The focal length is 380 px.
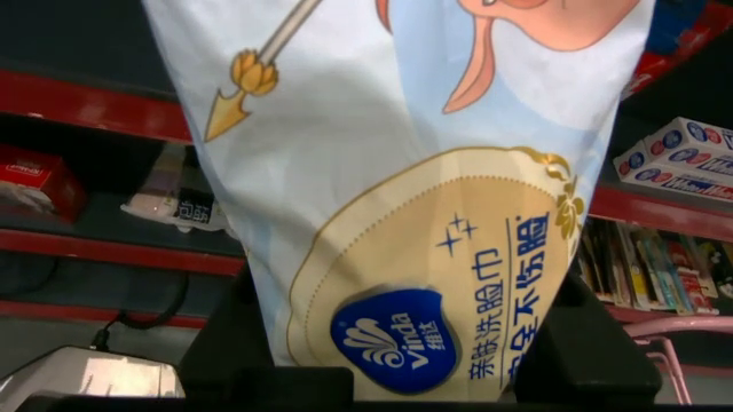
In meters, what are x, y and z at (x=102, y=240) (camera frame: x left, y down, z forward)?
(0.477, 0.062, 0.671)

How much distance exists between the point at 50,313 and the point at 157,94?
3.174ft

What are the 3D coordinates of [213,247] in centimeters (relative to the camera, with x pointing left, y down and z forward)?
(29.1, 7.8, 71.1)

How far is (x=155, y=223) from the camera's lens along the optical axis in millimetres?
701

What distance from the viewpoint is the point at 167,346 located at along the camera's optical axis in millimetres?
997

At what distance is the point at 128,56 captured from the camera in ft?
1.182

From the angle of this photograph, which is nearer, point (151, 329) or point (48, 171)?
point (48, 171)

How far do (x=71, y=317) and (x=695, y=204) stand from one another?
1.352 meters

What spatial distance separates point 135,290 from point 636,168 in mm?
1129

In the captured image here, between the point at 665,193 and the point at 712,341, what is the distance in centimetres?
126.3

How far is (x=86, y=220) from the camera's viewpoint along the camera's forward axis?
2.221 ft

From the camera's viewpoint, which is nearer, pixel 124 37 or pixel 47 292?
pixel 124 37

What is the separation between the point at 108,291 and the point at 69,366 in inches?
7.98

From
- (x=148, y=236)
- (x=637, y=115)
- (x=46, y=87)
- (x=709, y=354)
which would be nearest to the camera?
(x=46, y=87)

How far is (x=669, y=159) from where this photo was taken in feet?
1.421

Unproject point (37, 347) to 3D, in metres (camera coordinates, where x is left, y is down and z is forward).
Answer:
(0.848, 0.362, 0.957)

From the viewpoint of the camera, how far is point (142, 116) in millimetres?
350

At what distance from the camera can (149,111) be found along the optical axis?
1.141 feet

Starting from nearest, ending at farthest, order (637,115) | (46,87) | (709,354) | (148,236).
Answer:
(46,87) < (637,115) < (148,236) < (709,354)

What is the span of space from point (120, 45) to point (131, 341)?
889 millimetres

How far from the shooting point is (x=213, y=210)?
2.274 feet

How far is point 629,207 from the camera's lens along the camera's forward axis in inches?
18.82

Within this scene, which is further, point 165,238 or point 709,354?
point 709,354
